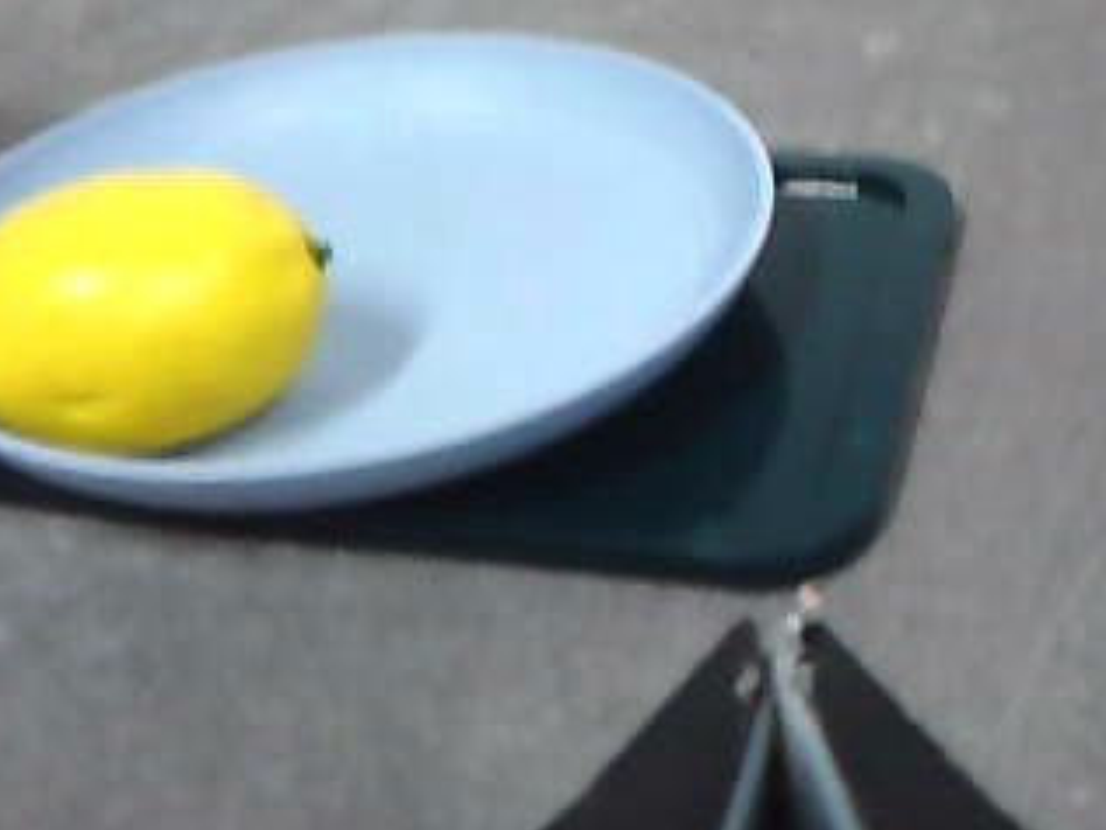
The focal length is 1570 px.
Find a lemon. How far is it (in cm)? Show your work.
Location: (131, 309)
Edge pixels: (122, 173), (122, 450)
Size in pixels = 450 - 173 = 277 px
Physical size: about 5.7 cm
Distance from the camera = focal length * physical size / size in pixels = 1570 * 5.7 / 277 = 32.3 cm
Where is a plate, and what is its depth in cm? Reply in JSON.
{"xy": [544, 211], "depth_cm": 40.2}
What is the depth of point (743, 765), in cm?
10.2
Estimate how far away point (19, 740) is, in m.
0.283
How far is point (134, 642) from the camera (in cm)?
30.1
